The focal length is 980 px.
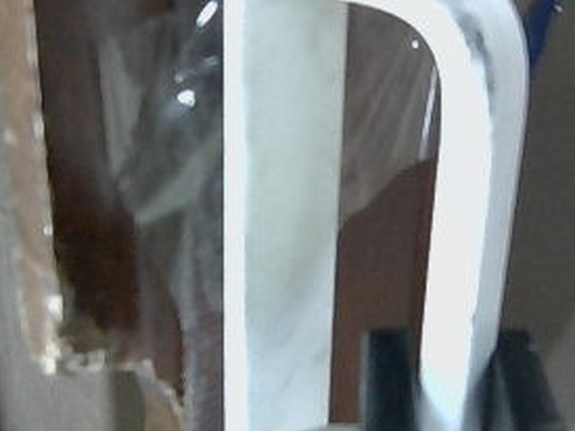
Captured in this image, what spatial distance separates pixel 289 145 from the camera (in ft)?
0.446

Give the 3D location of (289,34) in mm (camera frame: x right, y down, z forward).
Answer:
(0, -24, 128)

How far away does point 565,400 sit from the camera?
1.048ft

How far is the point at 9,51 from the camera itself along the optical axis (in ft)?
0.381

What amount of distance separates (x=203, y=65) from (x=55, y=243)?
30mm

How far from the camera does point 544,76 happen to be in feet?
0.929

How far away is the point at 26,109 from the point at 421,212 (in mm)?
88

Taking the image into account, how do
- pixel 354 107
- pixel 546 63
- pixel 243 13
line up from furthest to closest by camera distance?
pixel 546 63, pixel 354 107, pixel 243 13

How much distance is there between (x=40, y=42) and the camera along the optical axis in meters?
0.115

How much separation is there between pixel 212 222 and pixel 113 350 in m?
0.022

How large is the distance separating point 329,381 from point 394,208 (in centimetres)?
3.2

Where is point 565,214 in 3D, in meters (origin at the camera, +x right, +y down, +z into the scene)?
(0.085, 0.000, 0.294)

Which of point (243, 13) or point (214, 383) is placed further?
point (214, 383)

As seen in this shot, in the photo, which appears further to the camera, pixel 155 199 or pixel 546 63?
pixel 546 63

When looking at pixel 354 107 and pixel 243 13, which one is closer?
pixel 243 13

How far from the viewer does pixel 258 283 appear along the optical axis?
14.0 cm

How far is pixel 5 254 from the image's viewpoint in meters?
0.393

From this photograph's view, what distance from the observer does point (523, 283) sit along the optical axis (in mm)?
315

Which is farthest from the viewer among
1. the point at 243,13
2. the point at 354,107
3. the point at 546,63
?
the point at 546,63

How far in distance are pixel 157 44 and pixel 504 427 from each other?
66mm

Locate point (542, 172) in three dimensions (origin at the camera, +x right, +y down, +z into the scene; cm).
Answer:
(7.8, -1.3, 29.5)

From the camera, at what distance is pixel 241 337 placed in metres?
0.142
